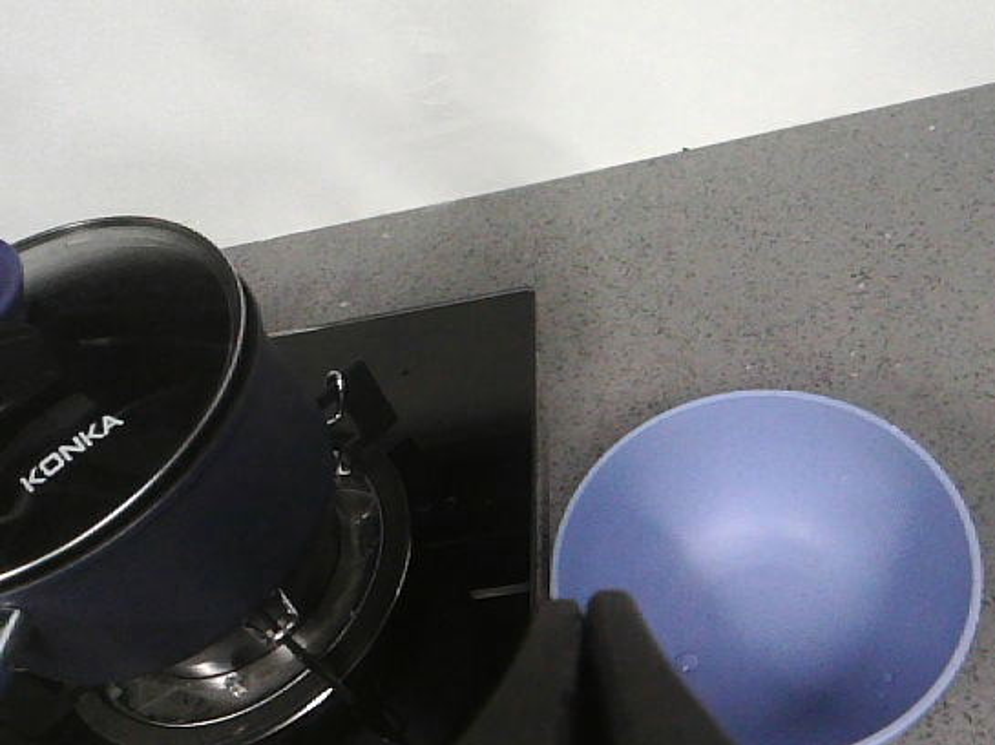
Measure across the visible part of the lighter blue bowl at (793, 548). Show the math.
Actual span ≈ 14.9 cm
Edge pixels: (632, 432), (942, 693)
Span in the image = √((942 - 632)² + (693 - 432)²) = 405 px
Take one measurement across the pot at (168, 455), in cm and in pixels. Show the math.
Actual span ≈ 18.2 cm
Edge pixels: (167, 223), (167, 665)
Span in the image = 665 - 223 = 442 px
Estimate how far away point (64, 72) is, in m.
0.513
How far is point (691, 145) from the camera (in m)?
0.593
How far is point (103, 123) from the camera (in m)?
0.538
